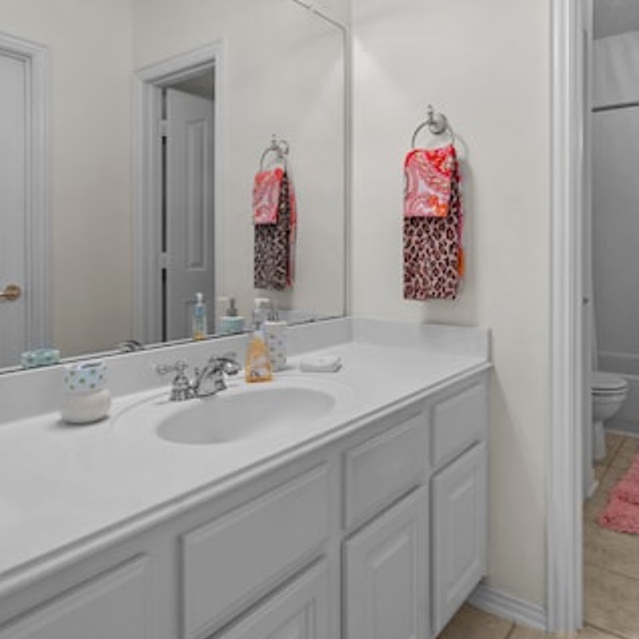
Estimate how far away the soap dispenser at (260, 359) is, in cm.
141.9
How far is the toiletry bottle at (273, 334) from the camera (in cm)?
153.8
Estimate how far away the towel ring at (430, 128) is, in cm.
176.7
